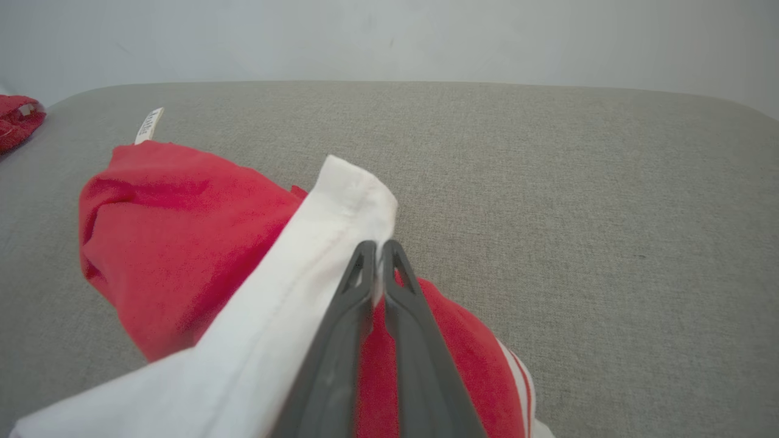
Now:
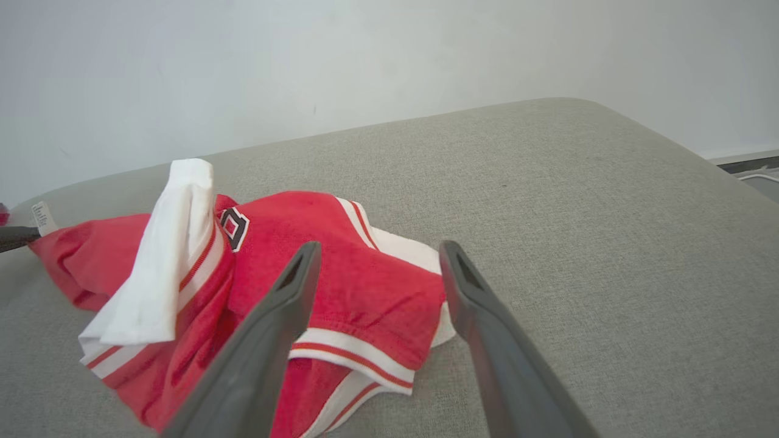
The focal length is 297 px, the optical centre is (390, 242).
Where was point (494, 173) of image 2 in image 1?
[629, 227]
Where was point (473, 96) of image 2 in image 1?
[605, 65]
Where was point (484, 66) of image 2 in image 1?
[636, 26]
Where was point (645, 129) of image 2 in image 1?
out of view
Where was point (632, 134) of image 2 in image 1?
out of view
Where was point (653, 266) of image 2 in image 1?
out of view
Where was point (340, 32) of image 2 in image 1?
out of view
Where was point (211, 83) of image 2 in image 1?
out of view
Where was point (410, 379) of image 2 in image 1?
out of view
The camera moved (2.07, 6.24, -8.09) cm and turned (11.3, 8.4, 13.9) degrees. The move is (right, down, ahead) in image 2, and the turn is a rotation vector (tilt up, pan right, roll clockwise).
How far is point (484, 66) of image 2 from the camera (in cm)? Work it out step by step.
Match in image 1: (636, 26)
Lens distortion: too large to triangulate
Depth ≈ 54.7 cm
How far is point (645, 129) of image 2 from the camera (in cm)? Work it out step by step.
Match in image 1: out of view, so can't triangulate
Depth ≈ 35.1 cm
